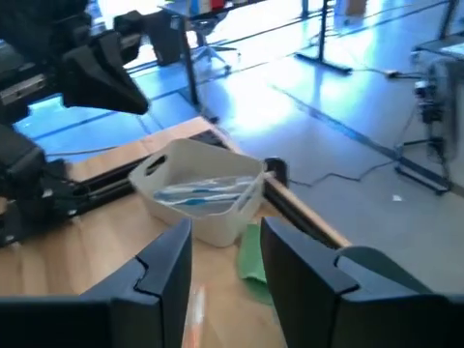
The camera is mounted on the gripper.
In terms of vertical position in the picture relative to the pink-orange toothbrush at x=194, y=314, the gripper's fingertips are further up.
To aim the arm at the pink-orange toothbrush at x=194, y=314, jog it 19 mm left and 248 mm down.
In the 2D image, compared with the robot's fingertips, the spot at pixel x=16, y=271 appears lower.
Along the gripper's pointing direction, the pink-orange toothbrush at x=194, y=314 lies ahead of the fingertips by 209 mm.
